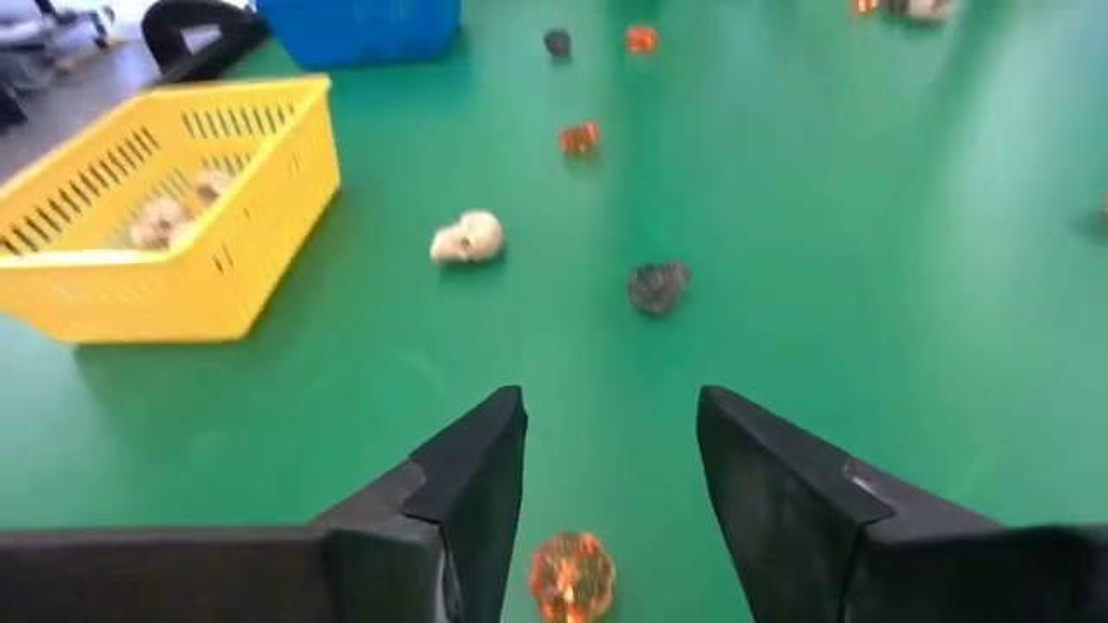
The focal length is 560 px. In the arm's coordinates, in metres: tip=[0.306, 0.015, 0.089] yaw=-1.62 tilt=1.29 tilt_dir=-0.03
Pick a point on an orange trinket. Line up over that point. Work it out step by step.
Orange trinket: at (568, 573)
Spot straight below the gripper: (619, 611)
Offset right in the picture ~ -0.014 m
Offset up in the picture ~ 0.011 m
Picture right, in the arm's axes = (cos(yaw), sin(yaw)) = (cos(-1.62), sin(-1.62)) = (-0.049, -0.999)
Picture up, in the arm's axes = (-sin(yaw), cos(yaw)) = (0.999, -0.049)
Move = offset right * picture right + offset up * picture up = -0.014 * (-0.049, -0.999) + 0.011 * (0.999, -0.049) = (0.012, 0.013) m
Target = tip + move = (0.306, 0.015) + (0.012, 0.013) = (0.318, 0.028) m
Length of the move = sqrt(0.012**2 + 0.013**2) = 0.018 m
Lined up to begin with (within 0.02 m)? 0.018 < 0.02, so yes
